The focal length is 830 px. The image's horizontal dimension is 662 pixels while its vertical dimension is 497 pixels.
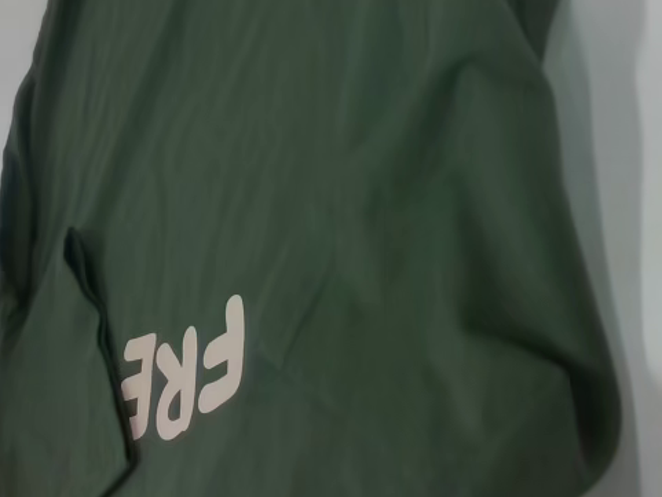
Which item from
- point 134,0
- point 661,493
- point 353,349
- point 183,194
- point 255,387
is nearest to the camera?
point 661,493

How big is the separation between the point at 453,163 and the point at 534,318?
5.9 cm

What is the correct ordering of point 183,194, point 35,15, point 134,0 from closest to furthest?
point 183,194 → point 134,0 → point 35,15

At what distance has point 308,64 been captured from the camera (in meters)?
0.369

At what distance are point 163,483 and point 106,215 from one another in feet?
0.603

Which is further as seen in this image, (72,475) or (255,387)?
(72,475)

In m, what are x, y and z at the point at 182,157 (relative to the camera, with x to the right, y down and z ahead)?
(-0.080, -0.049, 0.445)

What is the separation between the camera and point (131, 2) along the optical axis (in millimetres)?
572

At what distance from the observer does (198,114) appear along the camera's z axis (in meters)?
0.444

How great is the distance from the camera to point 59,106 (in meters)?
0.617

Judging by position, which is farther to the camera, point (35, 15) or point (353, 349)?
point (35, 15)

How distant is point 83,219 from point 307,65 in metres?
0.213

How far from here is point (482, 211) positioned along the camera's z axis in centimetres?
25.0

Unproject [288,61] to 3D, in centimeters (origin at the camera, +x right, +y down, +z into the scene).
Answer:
(-2.0, -8.6, 38.5)

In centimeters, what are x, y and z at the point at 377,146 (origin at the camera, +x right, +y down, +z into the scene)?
(1.6, -3.6, 29.1)

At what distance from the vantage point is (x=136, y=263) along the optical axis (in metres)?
0.450

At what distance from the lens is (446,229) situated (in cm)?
25.9

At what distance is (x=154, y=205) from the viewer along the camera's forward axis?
0.453 m

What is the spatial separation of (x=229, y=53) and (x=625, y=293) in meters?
0.274

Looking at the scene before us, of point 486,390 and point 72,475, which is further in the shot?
point 72,475

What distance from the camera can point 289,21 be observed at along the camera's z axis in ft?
1.298

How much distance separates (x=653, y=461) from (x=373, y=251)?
0.112 m

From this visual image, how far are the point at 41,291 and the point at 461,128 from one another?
0.355 meters
